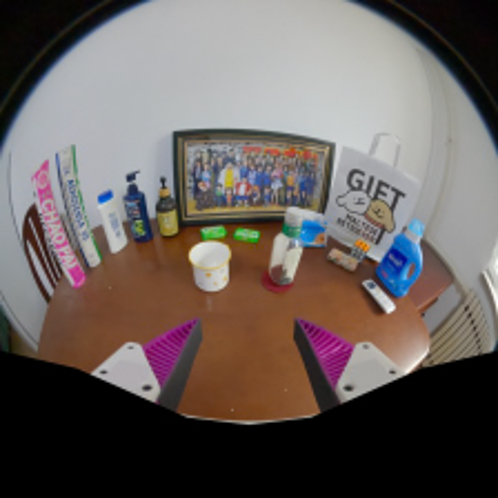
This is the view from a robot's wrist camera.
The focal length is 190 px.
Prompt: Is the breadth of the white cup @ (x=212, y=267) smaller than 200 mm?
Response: Yes

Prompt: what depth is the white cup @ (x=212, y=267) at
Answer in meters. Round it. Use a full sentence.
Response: The white cup @ (x=212, y=267) has a depth from the camera of 0.40 m.

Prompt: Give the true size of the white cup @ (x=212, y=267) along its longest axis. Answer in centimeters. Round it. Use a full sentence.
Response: End to end, the white cup @ (x=212, y=267) spans about 12 cm.

